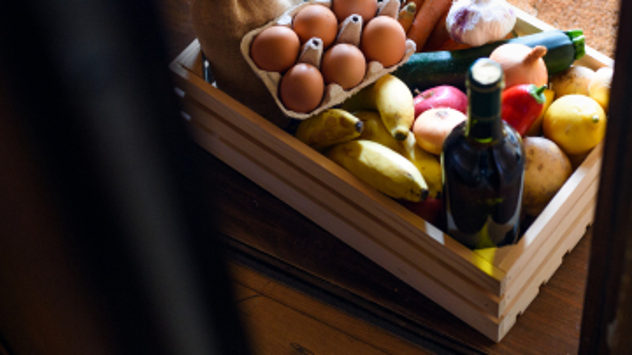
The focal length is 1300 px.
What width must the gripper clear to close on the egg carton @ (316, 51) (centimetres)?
10 centimetres
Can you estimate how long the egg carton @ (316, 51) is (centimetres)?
16 centimetres
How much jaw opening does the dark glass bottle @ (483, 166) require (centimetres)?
7 centimetres
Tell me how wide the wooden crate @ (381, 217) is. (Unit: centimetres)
28 centimetres
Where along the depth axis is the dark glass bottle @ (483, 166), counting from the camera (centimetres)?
115 centimetres
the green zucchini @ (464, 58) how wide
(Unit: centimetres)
5 centimetres
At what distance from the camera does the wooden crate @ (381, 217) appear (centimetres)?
127 centimetres
